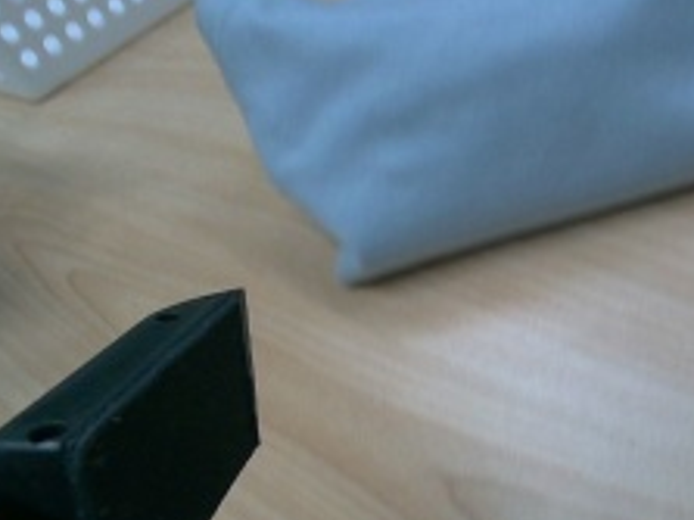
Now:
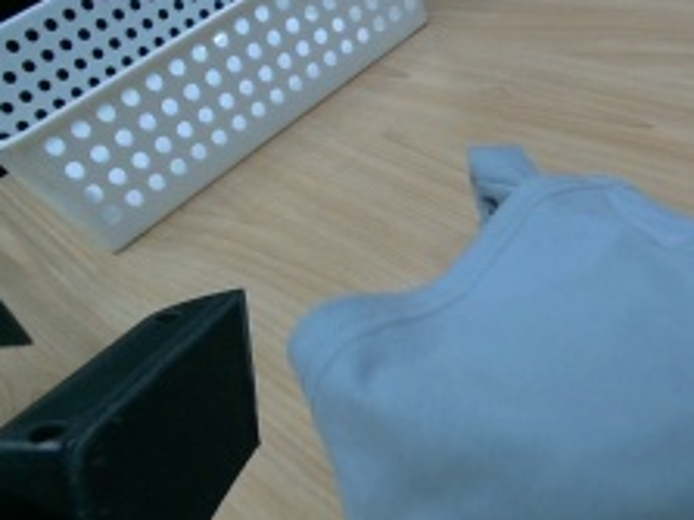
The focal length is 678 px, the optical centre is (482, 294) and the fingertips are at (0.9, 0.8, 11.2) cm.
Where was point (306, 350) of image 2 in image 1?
[212, 1]
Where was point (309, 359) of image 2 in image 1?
[214, 9]
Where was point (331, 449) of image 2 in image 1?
[239, 92]
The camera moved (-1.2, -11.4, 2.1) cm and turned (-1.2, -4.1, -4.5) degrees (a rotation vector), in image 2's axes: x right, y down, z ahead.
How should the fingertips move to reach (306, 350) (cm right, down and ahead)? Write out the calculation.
Match in image 1: (212, 1)
Lens distortion: small
Corrected for the turn = (212, 1) rotated by (1.2, 4.1, 4.5) degrees = (288, -27)
Disparity in y = -27 - 350 = -377 px
Pixels from centre = -27 - 294 = -321 px
Depth = (focal length * move down - pixels from centre * move ahead) / disparity = (678 * (-11.4) - (-321) * 2.1) / (-377) = (-7729.2 - (-674.1)) / (-377) = -7055.1 / (-377) = 18.7 cm
Right of the camera = (x - centre x) * depth / focal length = (306 - 482) * 18.7 / 678 = -4.9 cm
Down from the camera = (y - centre y) * depth / focal length = (350 - 294) * 18.7 / 678 = 1.5 cm
Offset = (right, down, depth) - fingertips = (-4.9, 1.5, 18.7) - (0.9, 0.8, 11.2) = (-5.8, 0.7, 7.5) cm
Would the fingertips close on that exact spot? no
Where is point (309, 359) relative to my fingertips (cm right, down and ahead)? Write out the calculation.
Match in image 1: (214, 9)
Lens distortion: small
Corrected for the turn = (214, 9) rotated by (1.2, 4.1, 4.5) degrees = (290, -19)
Disparity in y = -19 - 359 = -378 px
Pixels from centre = -19 - 294 = -313 px
Depth = (focal length * move down - pixels from centre * move ahead) / disparity = (678 * (-11.4) - (-313) * 2.1) / (-378) = (-7729.2 - (-657.3)) / (-378) = -7071.9 / (-378) = 18.7 cm
Right of the camera = (x - centre x) * depth / focal length = (309 - 482) * 18.7 / 678 = -4.8 cm
Down from the camera = (y - centre y) * depth / focal length = (359 - 294) * 18.7 / 678 = 1.8 cm
Offset = (right, down, depth) - fingertips = (-4.8, 1.8, 18.7) - (0.9, 0.8, 11.2) = (-5.7, 1.0, 7.5) cm
Would the fingertips close on that exact spot? no
